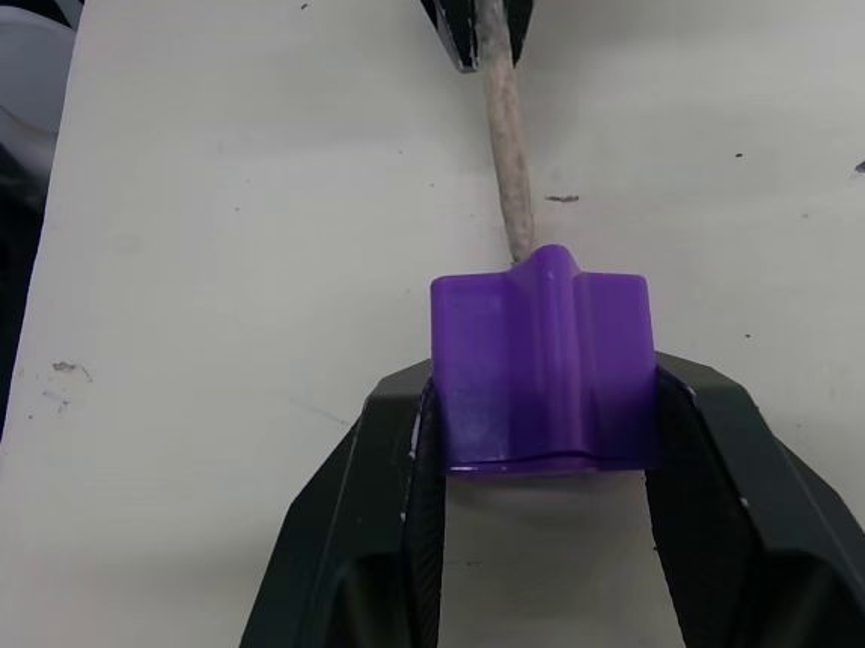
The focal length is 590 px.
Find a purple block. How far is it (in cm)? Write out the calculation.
Location: (544, 356)
Opposite edges: (542, 248), (546, 474)
Size in pixels = √((546 − 542)² + (474 − 248)²) = 226 px
Actual size ≈ 3.1 cm
Depth = focal length × actual size ÷ size in pixels = 590 × 3.1 ÷ 226 = 8.1 cm
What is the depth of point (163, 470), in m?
0.099
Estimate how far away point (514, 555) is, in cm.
9.0
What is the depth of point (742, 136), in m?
0.115
